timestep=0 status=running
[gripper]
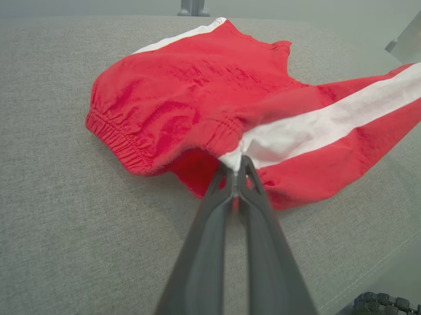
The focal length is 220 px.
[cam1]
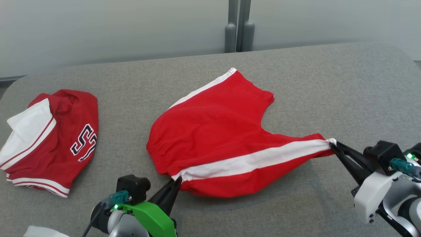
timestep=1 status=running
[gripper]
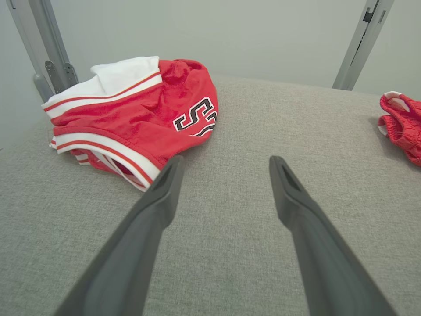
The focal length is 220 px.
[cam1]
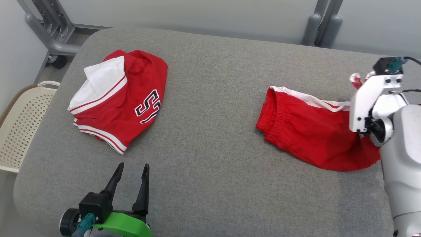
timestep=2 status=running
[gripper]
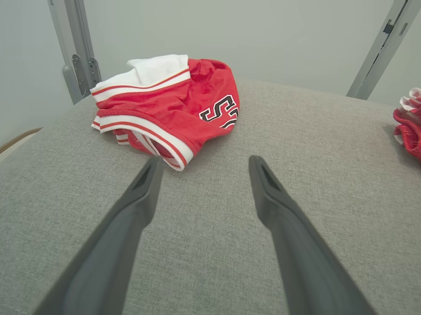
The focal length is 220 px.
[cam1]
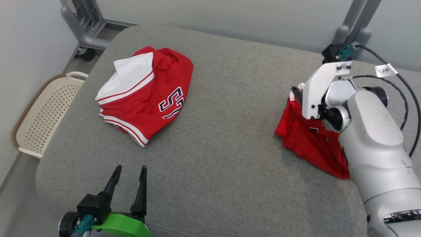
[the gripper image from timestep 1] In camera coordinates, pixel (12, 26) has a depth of 23 inches.
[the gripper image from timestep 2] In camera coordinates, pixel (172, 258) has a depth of 7 inches.
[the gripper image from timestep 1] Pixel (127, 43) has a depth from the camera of 28 inches.
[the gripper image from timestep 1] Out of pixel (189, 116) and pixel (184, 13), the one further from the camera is pixel (184, 13).
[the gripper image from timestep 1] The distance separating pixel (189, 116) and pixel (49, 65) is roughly 29 inches.
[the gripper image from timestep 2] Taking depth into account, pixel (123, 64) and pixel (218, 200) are 32 inches apart.
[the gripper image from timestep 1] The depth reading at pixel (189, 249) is 7 inches.
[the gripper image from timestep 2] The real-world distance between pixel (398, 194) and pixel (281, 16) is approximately 25 inches.
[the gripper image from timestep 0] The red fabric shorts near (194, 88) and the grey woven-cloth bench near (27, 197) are 7 inches apart.
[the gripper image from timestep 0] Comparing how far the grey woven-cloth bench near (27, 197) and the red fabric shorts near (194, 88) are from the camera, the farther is the red fabric shorts.
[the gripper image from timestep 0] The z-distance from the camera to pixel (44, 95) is 9 inches.
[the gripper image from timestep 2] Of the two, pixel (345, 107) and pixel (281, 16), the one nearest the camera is pixel (345, 107).
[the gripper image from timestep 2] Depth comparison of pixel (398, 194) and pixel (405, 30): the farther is pixel (405, 30).
